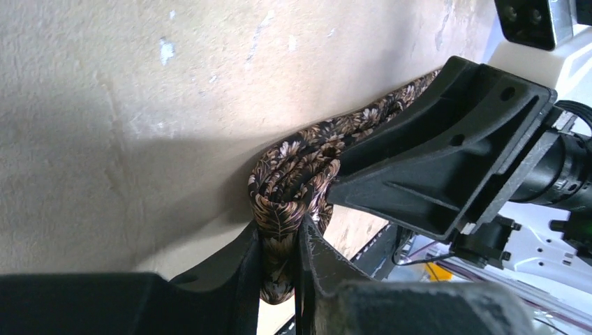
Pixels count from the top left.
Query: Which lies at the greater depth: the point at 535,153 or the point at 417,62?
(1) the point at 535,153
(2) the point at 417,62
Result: (2)
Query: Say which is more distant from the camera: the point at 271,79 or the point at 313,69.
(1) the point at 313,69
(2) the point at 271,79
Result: (1)
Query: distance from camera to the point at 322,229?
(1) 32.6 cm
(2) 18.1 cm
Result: (2)
